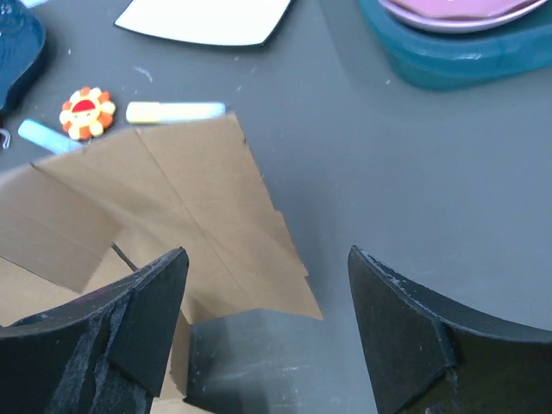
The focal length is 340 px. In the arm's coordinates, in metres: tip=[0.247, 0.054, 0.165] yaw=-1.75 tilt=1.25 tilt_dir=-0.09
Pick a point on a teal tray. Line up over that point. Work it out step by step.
Teal tray: pixel (437, 62)
Going straight down, the gripper lands at: (305, 287)
Offset right in the image ≈ 0.109 m
Offset up in the image ≈ 0.159 m
Image right, in the arm's axes = (cos(yaw), sin(yaw)) = (cos(-1.75), sin(-1.75)) = (-0.178, -0.984)
Image up, in the arm's axes = (-sin(yaw), cos(yaw)) = (0.984, -0.178)
Move = offset right × image right + offset up × image up = 0.109 × (-0.178, -0.984) + 0.159 × (0.984, -0.178) = (0.137, -0.136) m
Goal = tip + move = (0.247, 0.054) + (0.137, -0.136) = (0.384, -0.082) m
Length of the move = √(0.137² + (-0.136)²) = 0.193 m
Already lined up (within 0.02 m)? 0.193 ≥ 0.02, so no
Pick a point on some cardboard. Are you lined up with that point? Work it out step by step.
Cardboard: pixel (150, 191)
Going straight down, the gripper lands at: (305, 287)
Offset right in the image ≈ -0.075 m
Offset up in the image ≈ 0.044 m
Image right, in the arm's axes = (cos(yaw), sin(yaw)) = (cos(-1.75), sin(-1.75)) = (-0.178, -0.984)
Image up, in the arm's axes = (-sin(yaw), cos(yaw)) = (0.984, -0.178)
Move = offset right × image right + offset up × image up = -0.075 × (-0.178, -0.984) + 0.044 × (0.984, -0.178) = (0.057, 0.066) m
Goal = tip + move = (0.247, 0.054) + (0.057, 0.066) = (0.304, 0.120) m
Length of the move = √(0.057² + 0.066²) = 0.087 m
Lined up (within 0.02 m)? 0.087 ≥ 0.02, so no
